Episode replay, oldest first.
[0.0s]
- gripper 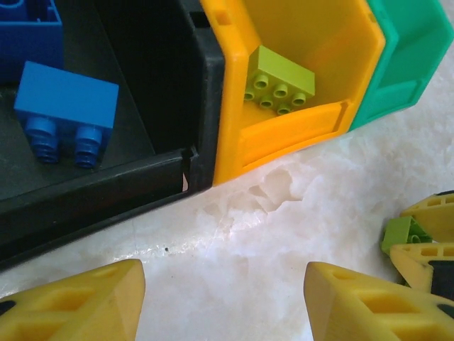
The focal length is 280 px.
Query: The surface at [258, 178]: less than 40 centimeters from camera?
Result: Yes
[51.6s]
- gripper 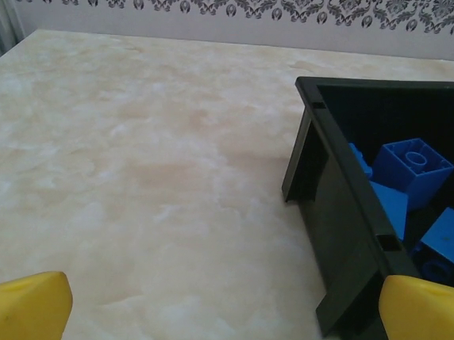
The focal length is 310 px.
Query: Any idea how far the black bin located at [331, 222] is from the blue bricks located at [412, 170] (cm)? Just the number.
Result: 7.4
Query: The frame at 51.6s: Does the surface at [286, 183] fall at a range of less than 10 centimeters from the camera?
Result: No
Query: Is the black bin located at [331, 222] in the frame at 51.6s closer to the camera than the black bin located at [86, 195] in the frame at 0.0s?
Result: No
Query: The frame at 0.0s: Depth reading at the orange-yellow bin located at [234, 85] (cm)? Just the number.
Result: 10.9
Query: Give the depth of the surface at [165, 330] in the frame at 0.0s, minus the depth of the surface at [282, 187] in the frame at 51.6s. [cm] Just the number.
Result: -9.3
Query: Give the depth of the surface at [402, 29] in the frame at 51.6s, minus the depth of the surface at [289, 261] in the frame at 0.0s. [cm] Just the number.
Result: 23.2
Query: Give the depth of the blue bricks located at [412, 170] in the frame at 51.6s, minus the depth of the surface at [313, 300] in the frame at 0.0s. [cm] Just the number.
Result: 10.8
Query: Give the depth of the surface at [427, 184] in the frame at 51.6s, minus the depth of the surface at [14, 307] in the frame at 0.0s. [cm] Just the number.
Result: 13.0
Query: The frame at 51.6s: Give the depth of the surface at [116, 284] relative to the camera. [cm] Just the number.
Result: 17.2
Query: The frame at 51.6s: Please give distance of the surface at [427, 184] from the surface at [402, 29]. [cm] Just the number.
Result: 32.1
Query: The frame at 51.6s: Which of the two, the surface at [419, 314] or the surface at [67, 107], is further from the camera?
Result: surface at [67, 107]
